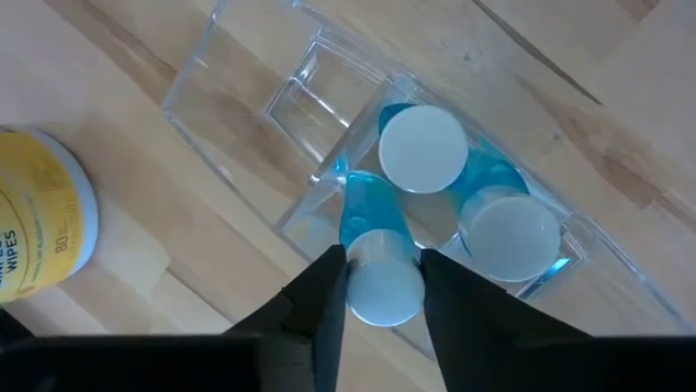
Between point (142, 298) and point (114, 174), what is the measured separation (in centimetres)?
8.7

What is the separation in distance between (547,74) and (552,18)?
27 millimetres

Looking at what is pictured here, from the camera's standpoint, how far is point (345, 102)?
198 mm

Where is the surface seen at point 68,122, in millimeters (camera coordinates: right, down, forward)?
(-184, -48, 233)

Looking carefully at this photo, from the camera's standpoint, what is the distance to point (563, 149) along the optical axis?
0.187 m

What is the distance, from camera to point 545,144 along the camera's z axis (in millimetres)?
189

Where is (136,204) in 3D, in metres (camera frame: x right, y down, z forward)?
(-0.138, 0.006, 0.233)

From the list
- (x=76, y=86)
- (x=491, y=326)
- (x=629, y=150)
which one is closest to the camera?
(x=491, y=326)

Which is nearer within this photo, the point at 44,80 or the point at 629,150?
the point at 629,150

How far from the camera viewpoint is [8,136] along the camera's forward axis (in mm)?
206

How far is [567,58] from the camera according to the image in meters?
0.180

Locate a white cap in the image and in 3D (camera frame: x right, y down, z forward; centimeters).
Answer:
(380, 287), at (0.9, 2.5, 9.6)

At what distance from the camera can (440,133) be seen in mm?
118

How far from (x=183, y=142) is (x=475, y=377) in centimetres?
20.4

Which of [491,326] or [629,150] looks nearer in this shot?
[491,326]

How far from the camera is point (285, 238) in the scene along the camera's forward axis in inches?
8.55

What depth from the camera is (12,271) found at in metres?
0.189

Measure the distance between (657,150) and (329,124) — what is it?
0.552 ft
